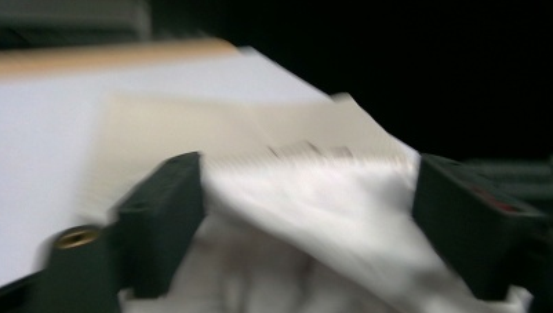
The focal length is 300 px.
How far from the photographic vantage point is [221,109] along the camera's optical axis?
354 mm

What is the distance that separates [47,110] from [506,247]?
14.17 inches

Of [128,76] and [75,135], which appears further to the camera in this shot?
[128,76]

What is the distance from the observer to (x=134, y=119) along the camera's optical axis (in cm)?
30.2

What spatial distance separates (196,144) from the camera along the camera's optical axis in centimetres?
30.1

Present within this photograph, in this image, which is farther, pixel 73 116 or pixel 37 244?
pixel 73 116

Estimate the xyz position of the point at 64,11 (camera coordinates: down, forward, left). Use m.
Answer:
(-0.637, 1.320, 0.935)

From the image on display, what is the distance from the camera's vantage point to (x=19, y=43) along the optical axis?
1301mm

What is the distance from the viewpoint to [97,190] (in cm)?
23.0

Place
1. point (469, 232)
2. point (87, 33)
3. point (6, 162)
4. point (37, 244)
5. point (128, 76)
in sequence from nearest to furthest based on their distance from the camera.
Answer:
point (469, 232) < point (37, 244) < point (6, 162) < point (128, 76) < point (87, 33)

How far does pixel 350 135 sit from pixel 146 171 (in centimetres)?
24.2

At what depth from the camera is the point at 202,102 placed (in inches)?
13.93

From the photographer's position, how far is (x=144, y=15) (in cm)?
150.9

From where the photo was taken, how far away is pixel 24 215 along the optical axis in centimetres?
20.6

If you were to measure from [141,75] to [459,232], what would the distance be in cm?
40.4

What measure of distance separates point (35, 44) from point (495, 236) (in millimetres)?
1770

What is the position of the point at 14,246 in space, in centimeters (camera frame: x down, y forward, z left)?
(5.6, 18.9, 16.5)
